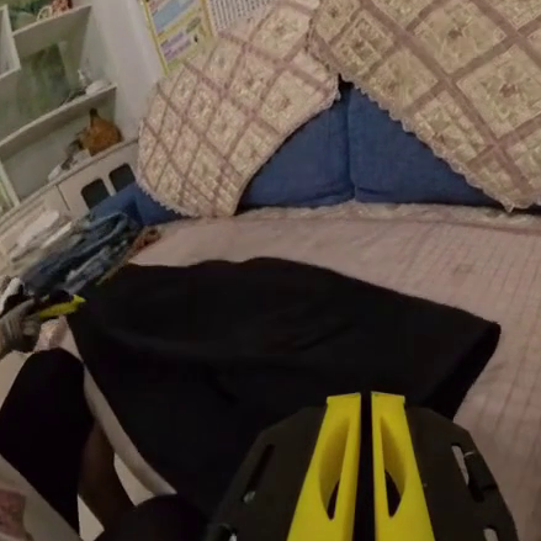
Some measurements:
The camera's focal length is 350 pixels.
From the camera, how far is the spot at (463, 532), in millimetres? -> About 48 millimetres from the camera.
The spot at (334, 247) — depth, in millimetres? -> That's 658 millimetres.
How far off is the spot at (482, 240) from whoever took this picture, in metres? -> Estimated at 0.505 metres.
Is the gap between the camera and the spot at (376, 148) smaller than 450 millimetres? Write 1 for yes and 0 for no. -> 0
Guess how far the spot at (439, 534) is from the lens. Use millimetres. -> 50 millimetres, roughly.
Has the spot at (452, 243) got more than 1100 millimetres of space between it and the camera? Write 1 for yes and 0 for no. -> 0
